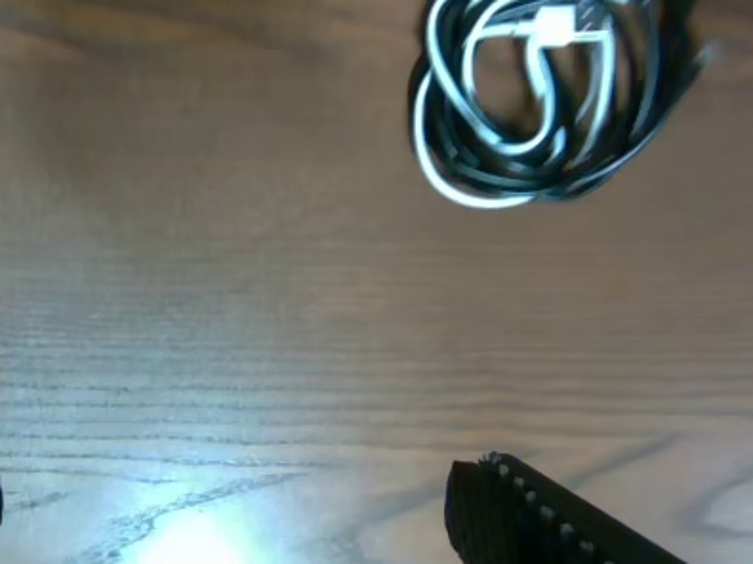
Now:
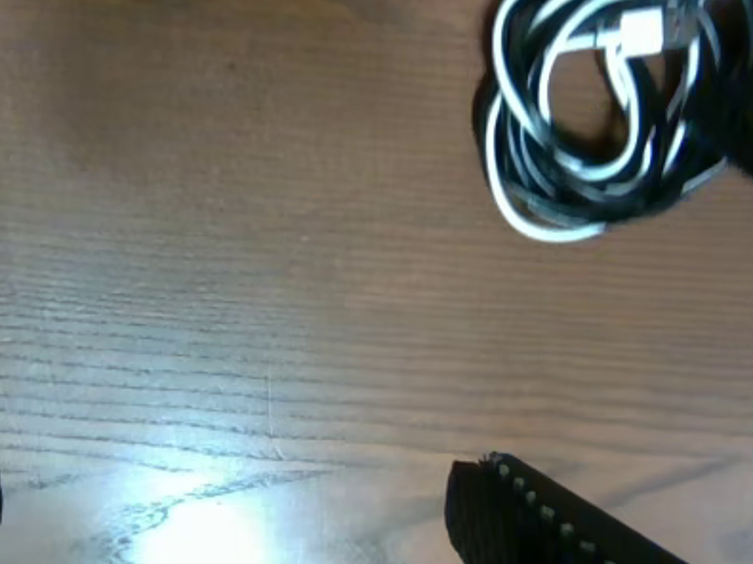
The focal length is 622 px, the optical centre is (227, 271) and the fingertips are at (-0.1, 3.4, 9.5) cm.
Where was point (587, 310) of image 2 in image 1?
[526, 307]
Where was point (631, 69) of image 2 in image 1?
[546, 58]
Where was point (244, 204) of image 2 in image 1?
[205, 231]
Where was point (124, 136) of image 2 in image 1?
[93, 175]
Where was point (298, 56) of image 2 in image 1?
[244, 99]
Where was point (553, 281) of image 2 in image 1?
[493, 281]
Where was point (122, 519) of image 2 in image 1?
[111, 532]
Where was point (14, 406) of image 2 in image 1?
[4, 430]
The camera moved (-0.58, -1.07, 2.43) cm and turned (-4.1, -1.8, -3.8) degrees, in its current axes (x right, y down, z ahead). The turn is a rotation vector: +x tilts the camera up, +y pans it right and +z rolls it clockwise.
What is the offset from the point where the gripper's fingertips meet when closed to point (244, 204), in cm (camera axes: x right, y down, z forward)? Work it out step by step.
In image 1: (205, 231)
Lens distortion: small
Corrected for the turn = (205, 231) rotated by (4.1, 1.8, 3.8) degrees = (229, 185)
Disparity in y = 185 - 204 = -19 px
Pixels from centre = 185 - 271 = -86 px
Depth = (focal length * move down - pixels from centre * move ahead) / disparity = (622 * (-1.07) - (-86) * 2.43) / (-19) = (-665.54 - (-208.98)) / (-19) = -456.56 / (-19) = 24.0 cm
Right of the camera = (x - centre x) * depth / focal length = (244 - 227) * 24.0 / 622 = 0.7 cm
Down from the camera = (y - centre y) * depth / focal length = (204 - 271) * 24.0 / 622 = -2.6 cm
Offset = (right, down, depth) - fingertips = (0.7, -2.6, 24.0) - (-0.1, 3.4, 9.5) = (0.8, -6.0, 14.5) cm
Between the fingers? no
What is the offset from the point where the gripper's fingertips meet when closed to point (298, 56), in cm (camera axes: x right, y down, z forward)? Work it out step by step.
In image 1: (244, 99)
Lens distortion: small
Corrected for the turn = (244, 99) rotated by (4.1, 1.8, 3.8) degrees = (277, 52)
Disparity in x = 277 - 298 = -21 px
Pixels from centre = 277 - 227 = 50 px
Depth = (focal length * move right - pixels from centre * move ahead) / disparity = (622 * (-0.58) - 50 * 2.43) / (-21) = (-360.76 - 121.5) / (-21) = -482.26 / (-21) = 23.0 cm
Right of the camera = (x - centre x) * depth / focal length = (298 - 227) * 23.0 / 622 = 2.6 cm
Down from the camera = (y - centre y) * depth / focal length = (56 - 271) * 23.0 / 622 = -8.0 cm
Offset = (right, down, depth) - fingertips = (2.6, -8.0, 23.0) - (-0.1, 3.4, 9.5) = (2.7, -11.4, 13.5) cm
Between the fingers? no
